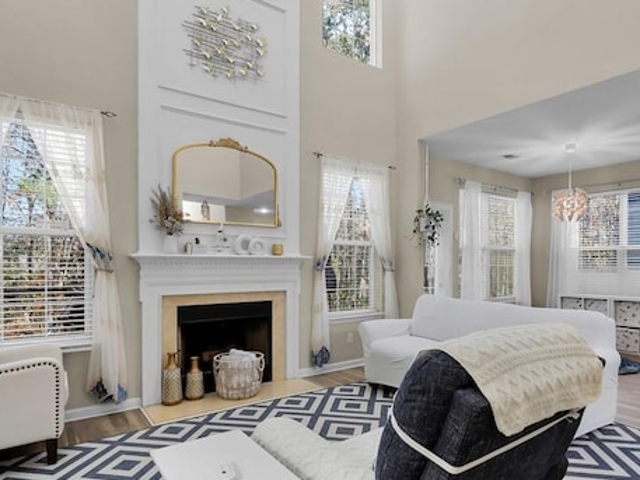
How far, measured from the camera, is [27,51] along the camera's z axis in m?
3.40

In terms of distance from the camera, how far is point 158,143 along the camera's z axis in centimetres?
385

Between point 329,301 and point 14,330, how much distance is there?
9.47 feet

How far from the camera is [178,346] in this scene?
393cm

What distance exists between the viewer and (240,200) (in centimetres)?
426

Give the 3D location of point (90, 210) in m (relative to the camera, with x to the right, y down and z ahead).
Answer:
(-1.80, -0.23, 3.48)

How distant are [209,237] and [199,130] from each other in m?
0.99

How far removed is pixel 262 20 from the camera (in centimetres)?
448

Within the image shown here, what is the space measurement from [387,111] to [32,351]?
4446 millimetres

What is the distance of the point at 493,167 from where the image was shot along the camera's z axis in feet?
21.4

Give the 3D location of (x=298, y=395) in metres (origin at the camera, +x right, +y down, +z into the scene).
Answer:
(-0.18, 1.44, 3.85)

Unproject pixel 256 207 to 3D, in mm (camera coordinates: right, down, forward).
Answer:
(-623, -319, 4332)

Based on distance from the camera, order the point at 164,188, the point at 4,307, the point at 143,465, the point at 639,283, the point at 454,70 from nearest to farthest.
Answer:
1. the point at 143,465
2. the point at 4,307
3. the point at 164,188
4. the point at 454,70
5. the point at 639,283

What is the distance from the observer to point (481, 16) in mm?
4419

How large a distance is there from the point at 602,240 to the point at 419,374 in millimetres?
6546

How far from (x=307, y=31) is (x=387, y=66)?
3.95 feet

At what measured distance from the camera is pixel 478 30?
4.44 meters

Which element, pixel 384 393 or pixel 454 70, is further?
pixel 454 70

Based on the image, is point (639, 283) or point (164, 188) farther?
point (639, 283)

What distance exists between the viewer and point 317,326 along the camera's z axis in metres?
4.61

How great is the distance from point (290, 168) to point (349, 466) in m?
3.53

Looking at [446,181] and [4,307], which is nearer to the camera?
[4,307]

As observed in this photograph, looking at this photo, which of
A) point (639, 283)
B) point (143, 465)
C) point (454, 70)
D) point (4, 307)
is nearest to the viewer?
point (143, 465)
